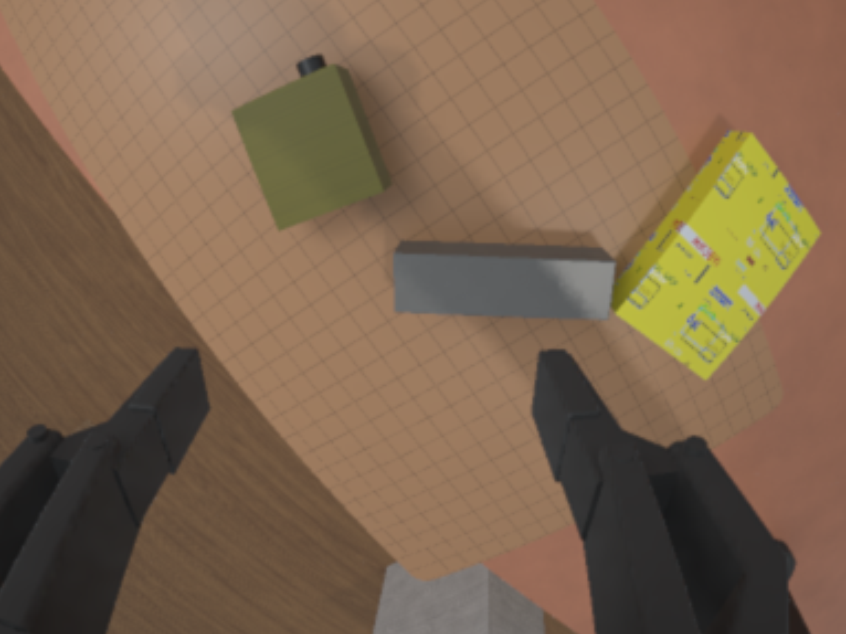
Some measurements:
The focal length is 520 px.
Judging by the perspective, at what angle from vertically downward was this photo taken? 22°
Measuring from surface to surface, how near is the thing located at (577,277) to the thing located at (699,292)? 0.4 centimeters
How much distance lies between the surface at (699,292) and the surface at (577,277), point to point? 9.1 centimeters
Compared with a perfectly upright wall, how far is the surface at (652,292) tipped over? 75°
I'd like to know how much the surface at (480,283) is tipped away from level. 0°
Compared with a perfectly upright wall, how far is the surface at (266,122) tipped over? 90°
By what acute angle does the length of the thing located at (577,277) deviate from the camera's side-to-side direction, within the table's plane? 1°
